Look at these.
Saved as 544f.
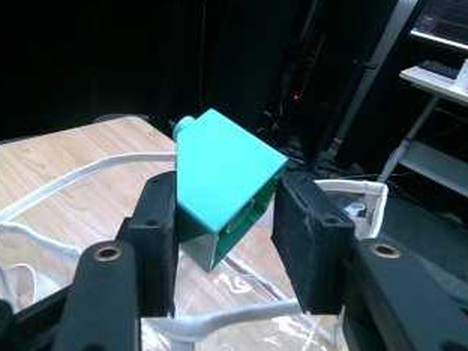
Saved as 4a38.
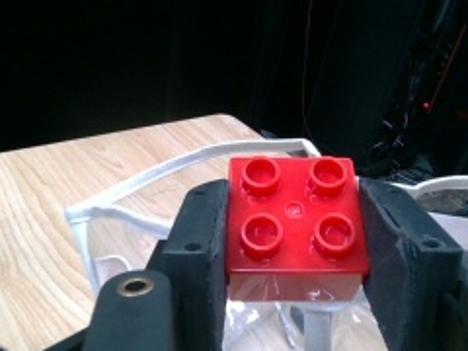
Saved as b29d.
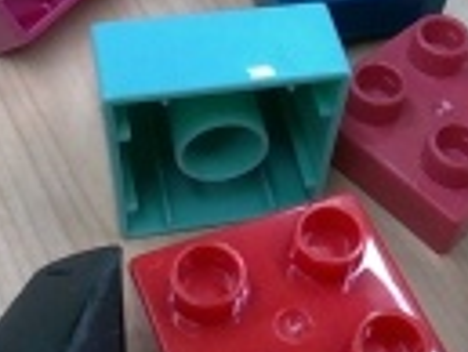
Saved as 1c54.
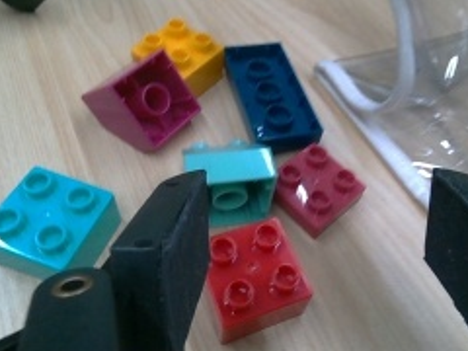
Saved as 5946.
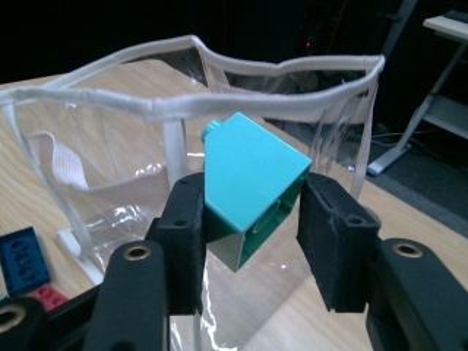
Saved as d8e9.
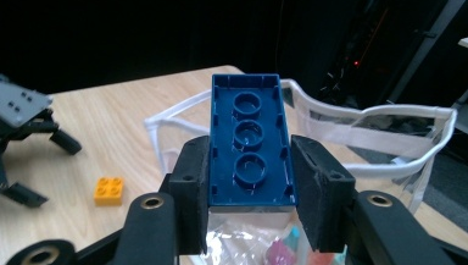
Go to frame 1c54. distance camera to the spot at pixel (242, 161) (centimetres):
15
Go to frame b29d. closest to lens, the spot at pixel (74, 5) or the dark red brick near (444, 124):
dark red brick near (444, 124)
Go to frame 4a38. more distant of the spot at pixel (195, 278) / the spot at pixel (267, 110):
spot at pixel (267, 110)
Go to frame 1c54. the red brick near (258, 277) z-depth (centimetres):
14
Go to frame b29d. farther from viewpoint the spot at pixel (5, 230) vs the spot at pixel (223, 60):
spot at pixel (5, 230)
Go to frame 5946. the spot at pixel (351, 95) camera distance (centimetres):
22
